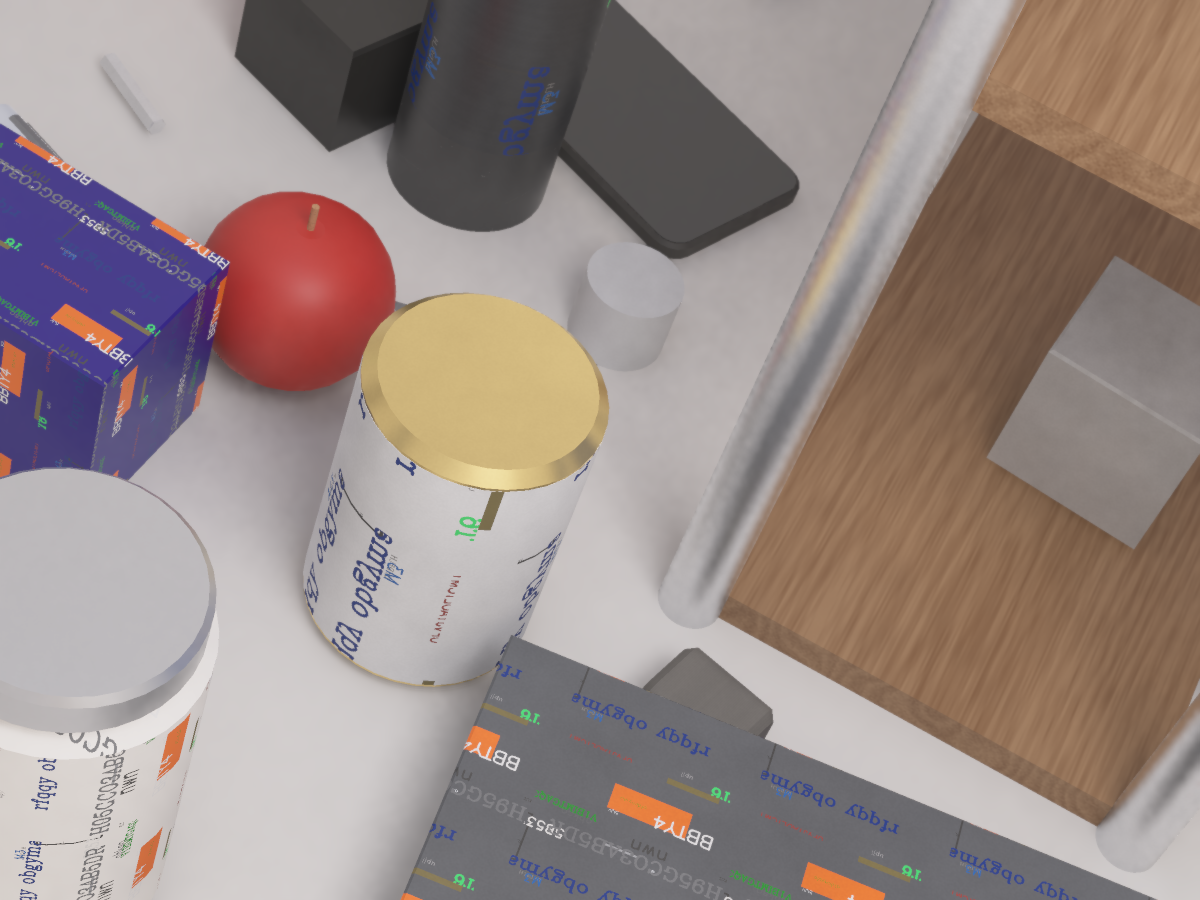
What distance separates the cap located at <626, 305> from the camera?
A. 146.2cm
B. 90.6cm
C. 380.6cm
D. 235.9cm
B
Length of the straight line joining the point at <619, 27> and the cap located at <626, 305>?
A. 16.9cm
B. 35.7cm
A
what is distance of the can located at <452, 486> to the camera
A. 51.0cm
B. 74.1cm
B
